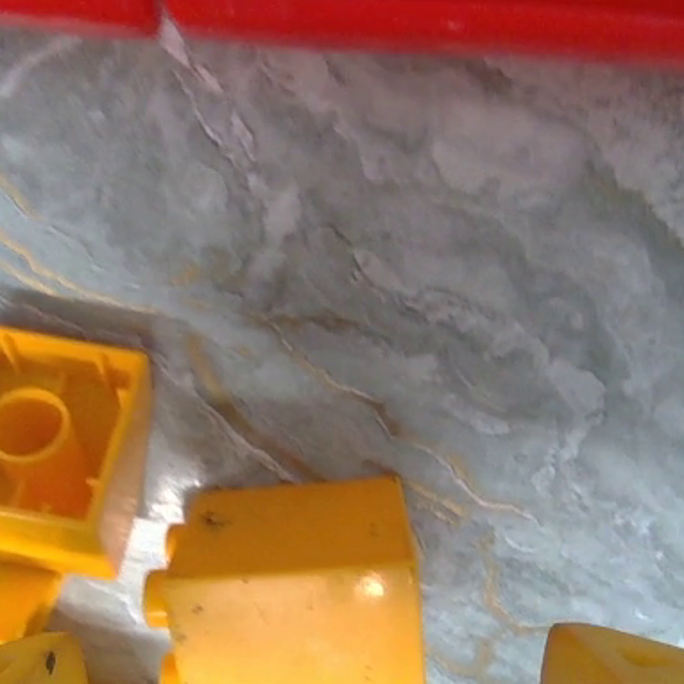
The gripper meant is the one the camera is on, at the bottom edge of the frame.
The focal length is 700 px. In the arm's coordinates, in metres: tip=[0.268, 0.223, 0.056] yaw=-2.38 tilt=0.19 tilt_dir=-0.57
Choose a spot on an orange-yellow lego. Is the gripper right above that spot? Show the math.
Orange-yellow lego: pixel (290, 606)
Where the gripper would land: (317, 615)
Error right in the image: about -0.004 m
Error up in the image: about 0.001 m
Image right, in the arm's axes = (cos(yaw), sin(yaw)) = (cos(-2.38), sin(-2.38)) = (-0.724, -0.690)
Image up, in the arm's axes = (-sin(yaw), cos(yaw)) = (0.690, -0.724)
Move = error right * image right + error up * image up = -0.004 * (-0.724, -0.690) + 0.001 * (0.690, -0.724) = (0.004, 0.002) m
Target = tip + move = (0.268, 0.223) + (0.004, 0.002) = (0.272, 0.225) m
Length of the move = sqrt(0.004^2 + 0.002^2) = 0.004 m
Lined up (within 0.02 m)? 0.004 < 0.02, so yes
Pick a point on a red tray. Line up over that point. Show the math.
Red tray: pixel (500, 13)
Where the gripper would land: (317, 615)
Error right in the image: about 0.021 m
Error up in the image: about 0.079 m
Image right, in the arm's axes = (cos(yaw), sin(yaw)) = (cos(-2.38), sin(-2.38)) = (-0.724, -0.690)
Image up, in the arm's axes = (-sin(yaw), cos(yaw)) = (0.690, -0.724)
Move = error right * image right + error up * image up = 0.021 * (-0.724, -0.690) + 0.079 * (0.690, -0.724) = (0.039, -0.072) m
Target = tip + move = (0.268, 0.223) + (0.039, -0.072) = (0.307, 0.151) m
Length of the move = sqrt(0.039^2 + (-0.072)^2) = 0.082 m
Lined up before moving (within 0.02 m)? 0.082 >= 0.02, so no
